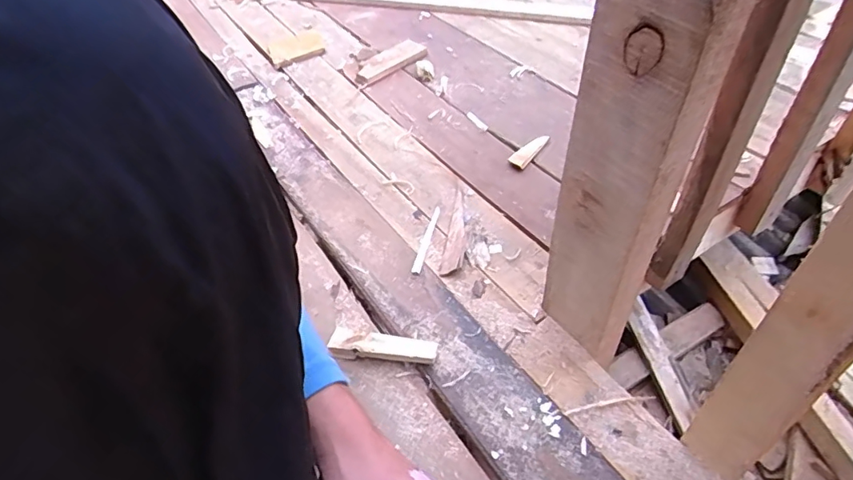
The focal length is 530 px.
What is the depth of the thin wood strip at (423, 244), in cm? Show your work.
Opposite edges: (438, 206), (414, 274)
Physical span ≈ 9.9 cm
Apparent span = √((438 − 414)² + (274 − 206)²) = 72 px
Depth = focal length × physical span / apparent span = 530 × 9.9 / 72 = 72.9 cm
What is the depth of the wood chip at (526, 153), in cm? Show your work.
Opposite edges: (546, 135), (515, 168)
Physical span ≈ 7.2 cm
Apparent span = √((546 − 515)² + (168 − 135)²) = 45 px
Depth = focal length × physical span / apparent span = 530 × 7.2 / 45 = 84.8 cm
